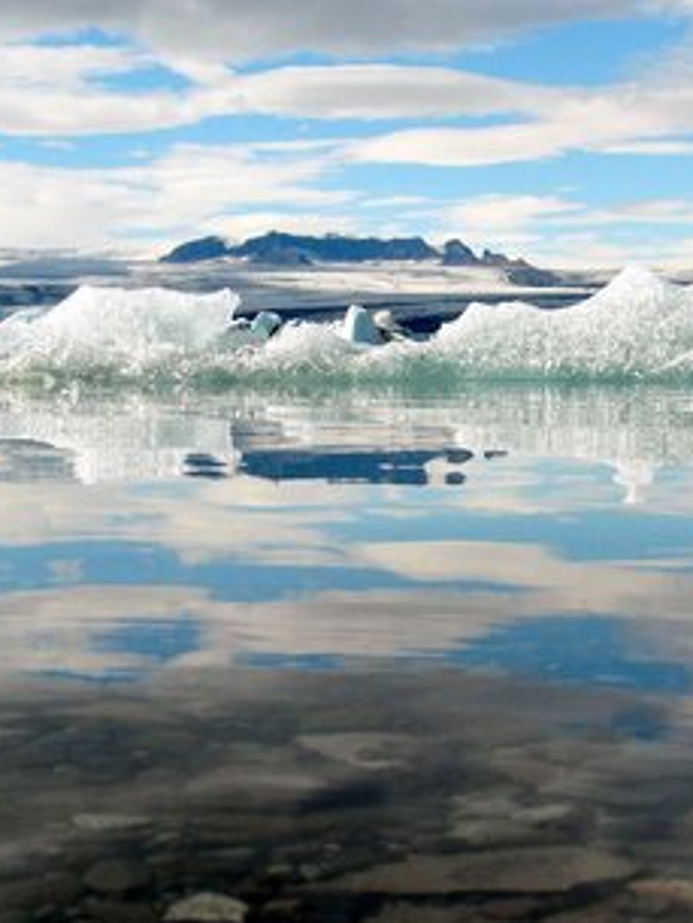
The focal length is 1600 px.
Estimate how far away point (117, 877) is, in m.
2.174
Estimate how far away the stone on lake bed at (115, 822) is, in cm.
241.6
